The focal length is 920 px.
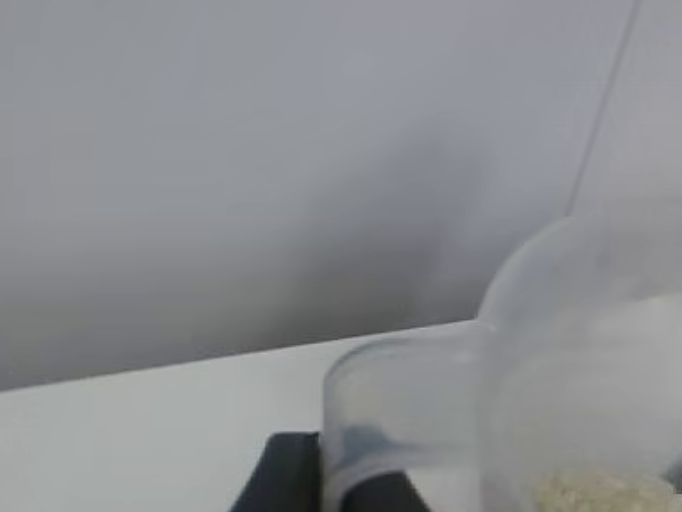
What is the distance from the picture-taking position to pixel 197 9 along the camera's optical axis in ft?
1.437

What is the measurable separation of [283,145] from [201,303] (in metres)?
0.106

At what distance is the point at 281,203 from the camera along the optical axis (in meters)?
0.519

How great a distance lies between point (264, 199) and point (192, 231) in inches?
1.70

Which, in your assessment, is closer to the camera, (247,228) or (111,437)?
(111,437)

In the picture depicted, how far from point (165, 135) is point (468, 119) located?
0.579ft

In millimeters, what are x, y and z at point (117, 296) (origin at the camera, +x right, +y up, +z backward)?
(-124, -22, -510)

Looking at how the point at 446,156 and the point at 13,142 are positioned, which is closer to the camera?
the point at 13,142

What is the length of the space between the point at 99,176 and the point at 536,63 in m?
0.252

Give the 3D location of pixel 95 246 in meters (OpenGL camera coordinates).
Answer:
(-0.129, 0.005, -0.487)

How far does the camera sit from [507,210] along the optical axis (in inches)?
23.09

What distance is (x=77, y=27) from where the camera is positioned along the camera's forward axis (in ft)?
1.380

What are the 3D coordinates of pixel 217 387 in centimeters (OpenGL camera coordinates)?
(-5.7, -6.1, -42.7)

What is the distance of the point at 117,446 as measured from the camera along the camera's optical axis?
38.6 centimetres

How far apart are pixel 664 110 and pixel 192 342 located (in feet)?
1.083

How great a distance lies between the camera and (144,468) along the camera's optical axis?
37.7cm

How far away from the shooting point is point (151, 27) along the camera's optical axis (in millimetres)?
434

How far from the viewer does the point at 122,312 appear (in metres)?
0.516

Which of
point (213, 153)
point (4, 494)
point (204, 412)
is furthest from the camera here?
point (213, 153)

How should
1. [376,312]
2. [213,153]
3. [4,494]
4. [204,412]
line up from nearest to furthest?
[4,494] < [204,412] < [213,153] < [376,312]

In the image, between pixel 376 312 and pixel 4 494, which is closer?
pixel 4 494

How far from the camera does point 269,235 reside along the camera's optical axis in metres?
0.526

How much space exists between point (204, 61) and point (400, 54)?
107mm
